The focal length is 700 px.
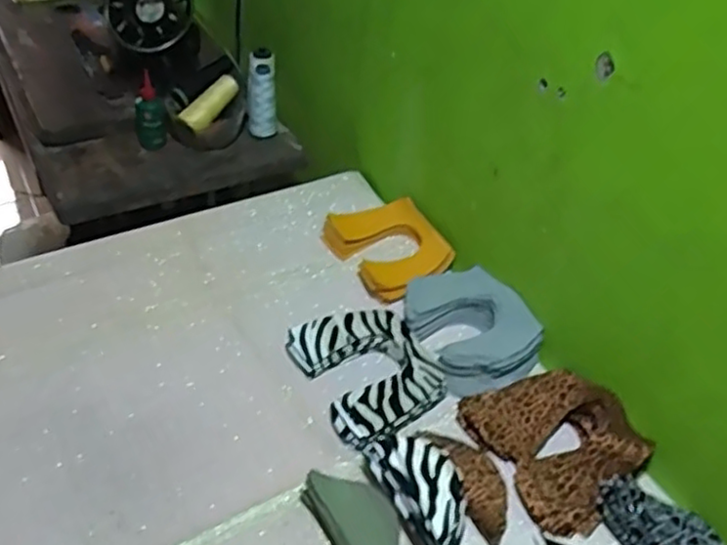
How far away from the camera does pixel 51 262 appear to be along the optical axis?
2.752 feet

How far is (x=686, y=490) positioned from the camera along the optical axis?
26.62 inches

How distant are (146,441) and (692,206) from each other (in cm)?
54.5

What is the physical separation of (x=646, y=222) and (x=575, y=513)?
0.272 metres

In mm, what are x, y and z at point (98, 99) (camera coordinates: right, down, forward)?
(-453, -296, 1158)

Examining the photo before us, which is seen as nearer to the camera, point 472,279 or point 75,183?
point 472,279

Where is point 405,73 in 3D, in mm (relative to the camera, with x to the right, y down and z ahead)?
(52, -253, 889)

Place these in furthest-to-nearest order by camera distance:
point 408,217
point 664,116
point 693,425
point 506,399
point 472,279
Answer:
point 408,217 > point 472,279 > point 506,399 > point 693,425 > point 664,116

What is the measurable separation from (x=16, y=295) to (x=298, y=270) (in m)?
0.339

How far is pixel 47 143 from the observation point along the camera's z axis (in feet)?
3.446

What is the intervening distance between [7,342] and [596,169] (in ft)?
2.113

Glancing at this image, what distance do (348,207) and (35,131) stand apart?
0.509 meters

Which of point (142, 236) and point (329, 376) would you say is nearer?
point (329, 376)

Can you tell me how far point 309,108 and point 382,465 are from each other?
2.133ft

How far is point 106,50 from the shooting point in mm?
1201

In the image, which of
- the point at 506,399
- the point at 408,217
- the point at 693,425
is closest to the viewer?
the point at 693,425

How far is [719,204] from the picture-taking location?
57.8 centimetres

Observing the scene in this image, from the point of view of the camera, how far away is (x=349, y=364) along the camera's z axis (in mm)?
780

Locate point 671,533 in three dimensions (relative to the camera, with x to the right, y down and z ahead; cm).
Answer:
(27.1, 23.1, 64.1)

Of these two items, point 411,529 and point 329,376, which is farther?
point 329,376

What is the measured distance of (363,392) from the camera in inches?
28.20

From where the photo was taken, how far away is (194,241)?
0.896 meters

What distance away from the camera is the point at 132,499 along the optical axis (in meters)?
0.636
